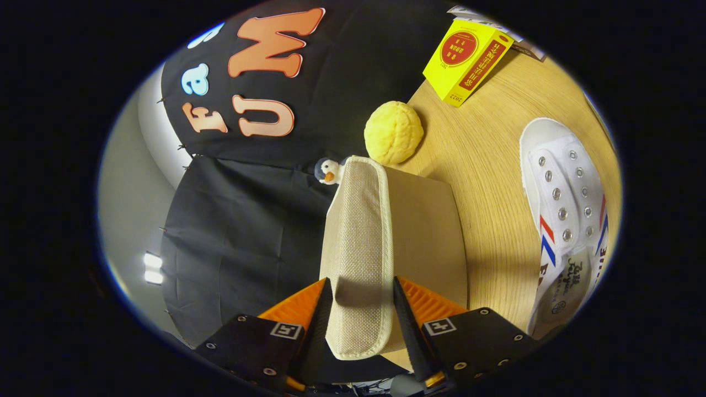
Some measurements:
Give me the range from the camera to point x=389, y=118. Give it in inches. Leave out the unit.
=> 13.2
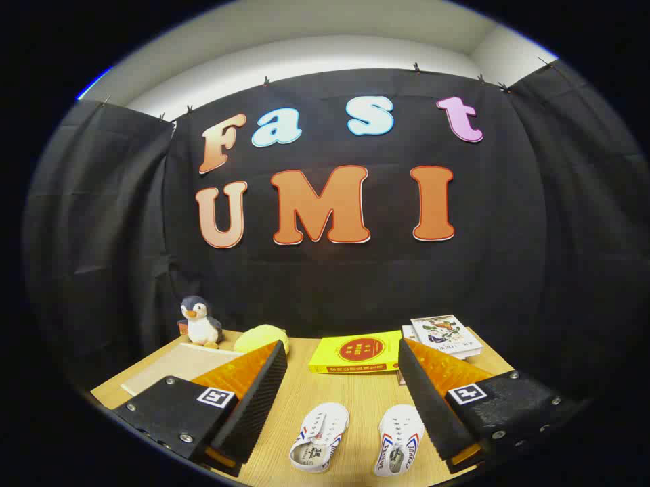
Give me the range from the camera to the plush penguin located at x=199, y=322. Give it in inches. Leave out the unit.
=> 25.9
